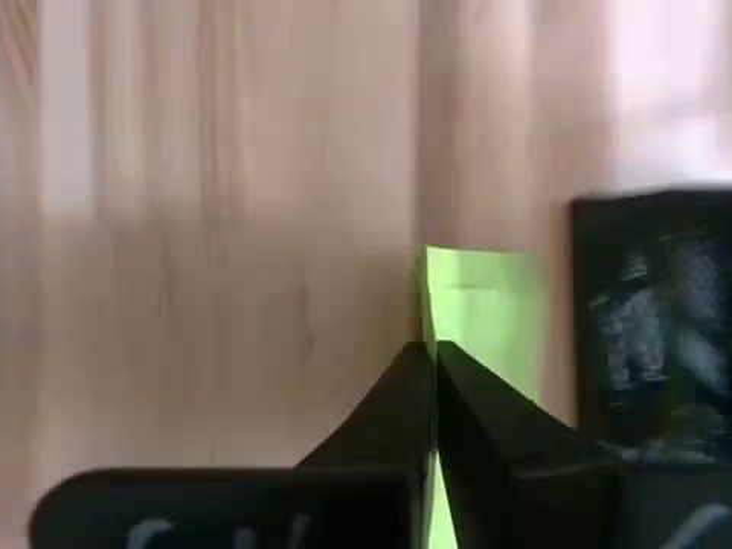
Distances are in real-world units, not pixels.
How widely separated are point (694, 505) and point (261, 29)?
0.387 feet

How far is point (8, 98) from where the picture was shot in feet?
0.303

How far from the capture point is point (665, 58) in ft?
0.631

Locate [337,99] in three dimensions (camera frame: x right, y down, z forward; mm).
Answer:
(-7, -43, 124)

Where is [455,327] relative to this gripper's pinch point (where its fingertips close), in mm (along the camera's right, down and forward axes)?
(11, -4, 37)

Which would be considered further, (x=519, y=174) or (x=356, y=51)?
(x=519, y=174)

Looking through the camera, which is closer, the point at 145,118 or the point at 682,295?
the point at 145,118

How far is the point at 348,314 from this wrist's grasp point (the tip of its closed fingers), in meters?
0.029

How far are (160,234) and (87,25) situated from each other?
1.66 inches

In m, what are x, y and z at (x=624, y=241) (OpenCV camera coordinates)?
(0.088, -0.011, 0.164)

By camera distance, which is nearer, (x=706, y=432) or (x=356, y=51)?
(x=356, y=51)

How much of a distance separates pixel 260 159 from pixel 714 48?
21.4 centimetres

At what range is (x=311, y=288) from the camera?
0.123 meters

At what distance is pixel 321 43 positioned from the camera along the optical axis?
0.399ft

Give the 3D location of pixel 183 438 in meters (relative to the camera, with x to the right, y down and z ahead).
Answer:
(-0.040, 0.036, 0.109)

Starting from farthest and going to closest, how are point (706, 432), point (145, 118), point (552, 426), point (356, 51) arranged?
point (706, 432) > point (356, 51) > point (145, 118) > point (552, 426)

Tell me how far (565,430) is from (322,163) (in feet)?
0.275

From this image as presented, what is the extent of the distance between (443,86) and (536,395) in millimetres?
102

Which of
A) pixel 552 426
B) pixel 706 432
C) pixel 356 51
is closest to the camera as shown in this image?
pixel 552 426

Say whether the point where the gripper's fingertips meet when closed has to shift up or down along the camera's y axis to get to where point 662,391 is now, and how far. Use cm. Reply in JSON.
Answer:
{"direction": "down", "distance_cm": 2.0}

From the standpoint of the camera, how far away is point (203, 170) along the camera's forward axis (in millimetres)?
109

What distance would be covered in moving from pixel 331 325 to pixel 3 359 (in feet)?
0.219

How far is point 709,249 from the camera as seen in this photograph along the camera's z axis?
0.515 ft

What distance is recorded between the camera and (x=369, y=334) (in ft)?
0.431

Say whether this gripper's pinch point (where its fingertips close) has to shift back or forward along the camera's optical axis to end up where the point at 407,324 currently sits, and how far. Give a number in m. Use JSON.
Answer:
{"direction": "forward", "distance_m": 0.029}

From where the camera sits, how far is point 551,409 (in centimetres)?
16.4

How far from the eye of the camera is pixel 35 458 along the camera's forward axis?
9.6cm
